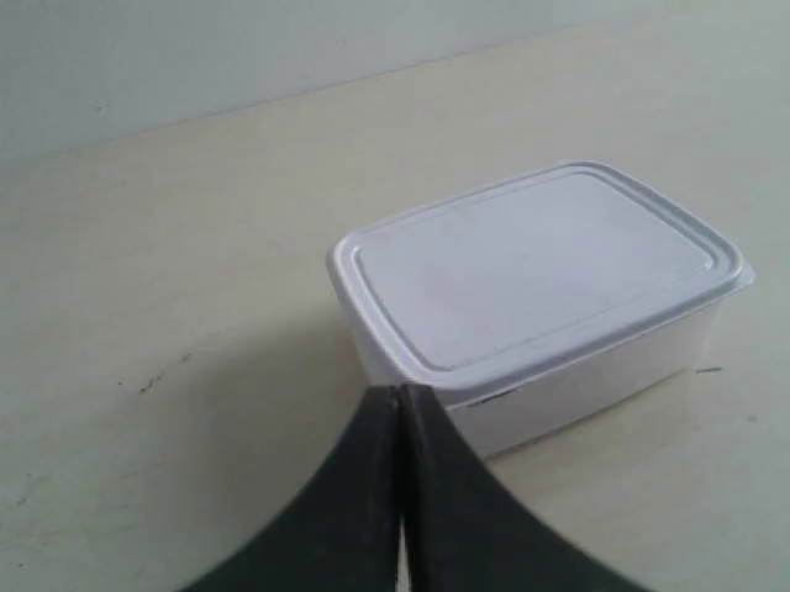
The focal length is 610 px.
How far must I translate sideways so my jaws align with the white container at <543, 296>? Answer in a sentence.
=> Measured left/right from the fingertips, the white container at <543, 296> sits 2.8 in right.
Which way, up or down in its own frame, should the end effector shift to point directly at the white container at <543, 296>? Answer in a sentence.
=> In the gripper's frame, pointing straight at the white container at <543, 296> requires the gripper to move down.
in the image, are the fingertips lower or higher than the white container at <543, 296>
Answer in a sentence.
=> In the image, the fingertips appear lower than the white container at <543, 296>.
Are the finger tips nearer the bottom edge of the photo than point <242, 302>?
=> Yes.
